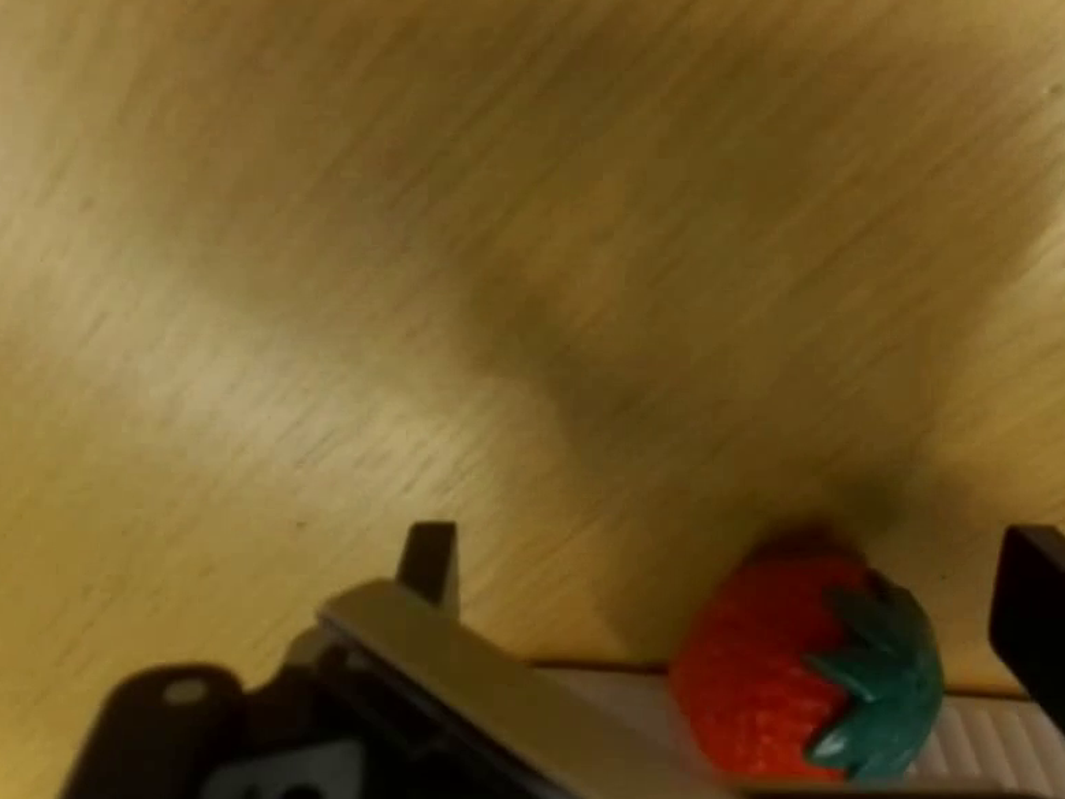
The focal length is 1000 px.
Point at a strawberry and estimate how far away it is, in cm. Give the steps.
Location: (807, 679)
Edges: (671, 664), (938, 664)
Apparent size = 938 - 671 = 267 px
True size ≈ 4.5 cm
Distance from the camera = focal length * true size / apparent size = 1000 * 4.5 / 267 = 16.9 cm
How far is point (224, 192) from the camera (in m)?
0.152
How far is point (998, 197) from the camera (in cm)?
14.6
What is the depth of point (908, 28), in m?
0.132
